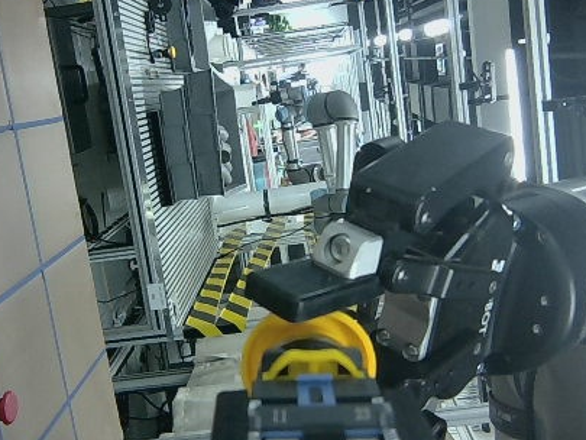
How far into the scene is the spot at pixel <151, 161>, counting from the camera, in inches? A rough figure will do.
85 in
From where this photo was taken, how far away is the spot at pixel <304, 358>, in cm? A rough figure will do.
16 cm
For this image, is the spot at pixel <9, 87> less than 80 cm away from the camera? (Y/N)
N
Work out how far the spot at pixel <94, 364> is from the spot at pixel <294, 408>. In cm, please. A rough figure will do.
127 cm
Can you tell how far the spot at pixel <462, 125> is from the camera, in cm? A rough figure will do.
24 cm
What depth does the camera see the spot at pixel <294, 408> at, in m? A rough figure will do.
0.14 m
